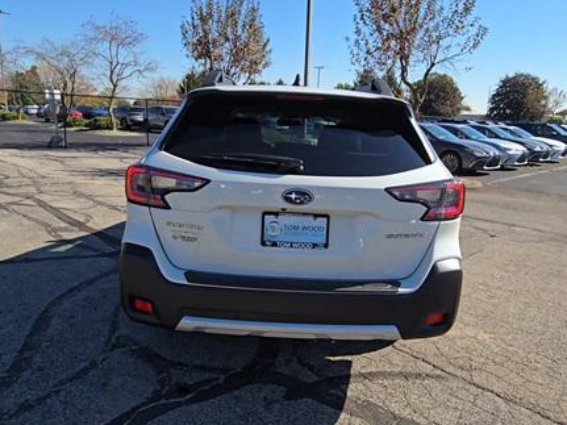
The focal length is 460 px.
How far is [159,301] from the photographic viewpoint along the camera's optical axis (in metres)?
2.44

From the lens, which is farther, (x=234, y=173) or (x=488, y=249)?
(x=488, y=249)

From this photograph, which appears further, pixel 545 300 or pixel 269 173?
pixel 545 300

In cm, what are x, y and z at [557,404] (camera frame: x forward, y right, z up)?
(275, 165, -116)

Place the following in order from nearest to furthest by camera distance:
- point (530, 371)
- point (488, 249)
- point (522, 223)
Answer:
point (530, 371)
point (488, 249)
point (522, 223)

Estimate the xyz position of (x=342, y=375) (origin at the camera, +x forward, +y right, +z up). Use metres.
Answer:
(2.95, 0.38, -1.05)

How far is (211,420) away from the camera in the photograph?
246cm

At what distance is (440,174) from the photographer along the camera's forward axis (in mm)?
2550

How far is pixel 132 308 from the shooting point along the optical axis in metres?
2.54

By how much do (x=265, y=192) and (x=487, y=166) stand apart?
14556mm

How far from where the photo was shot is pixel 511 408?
2700 mm

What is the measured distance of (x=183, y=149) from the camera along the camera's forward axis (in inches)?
101

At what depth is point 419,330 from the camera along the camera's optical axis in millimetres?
2492

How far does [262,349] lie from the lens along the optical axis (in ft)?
10.5

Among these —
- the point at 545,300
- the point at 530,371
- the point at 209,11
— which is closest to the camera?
the point at 530,371

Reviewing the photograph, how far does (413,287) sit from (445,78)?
67.3m

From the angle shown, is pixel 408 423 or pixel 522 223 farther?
pixel 522 223

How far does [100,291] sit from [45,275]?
74 cm

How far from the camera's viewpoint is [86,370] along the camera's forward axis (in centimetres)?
285

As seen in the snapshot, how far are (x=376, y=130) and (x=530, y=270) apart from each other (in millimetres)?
3624

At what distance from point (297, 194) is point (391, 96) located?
3.32ft

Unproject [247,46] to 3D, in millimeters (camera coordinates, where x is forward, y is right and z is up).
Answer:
(16594, -1282, 5992)

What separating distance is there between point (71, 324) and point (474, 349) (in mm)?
2991
